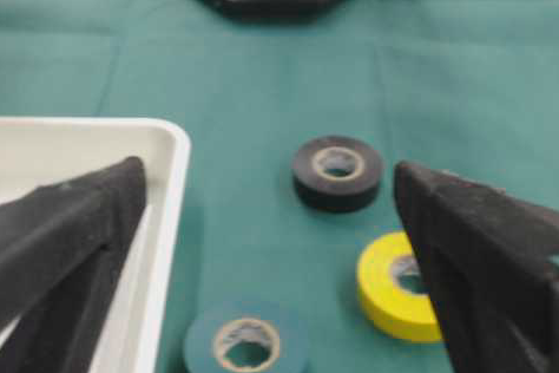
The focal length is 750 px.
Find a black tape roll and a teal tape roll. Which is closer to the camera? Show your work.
Black tape roll: pixel (335, 168), depth ≈ 57.1 cm
Teal tape roll: pixel (257, 324), depth ≈ 44.6 cm
Comparison: 44.6 < 57.1
Closer: teal tape roll
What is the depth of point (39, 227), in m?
0.112
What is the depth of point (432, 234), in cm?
14.6
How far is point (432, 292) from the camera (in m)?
0.146
